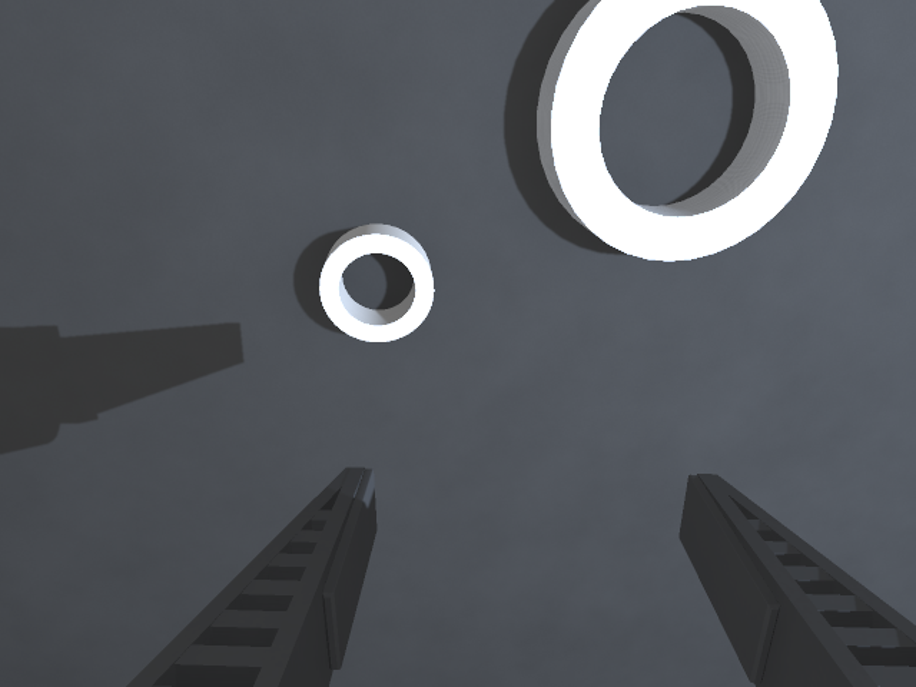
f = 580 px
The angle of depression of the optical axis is 65 degrees.
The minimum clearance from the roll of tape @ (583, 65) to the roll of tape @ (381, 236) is 2.4 inches.
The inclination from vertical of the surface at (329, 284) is 90 degrees.
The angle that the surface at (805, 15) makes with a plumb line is 90 degrees.
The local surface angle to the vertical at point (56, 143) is 90 degrees.
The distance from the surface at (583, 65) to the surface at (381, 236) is 3.9 inches.
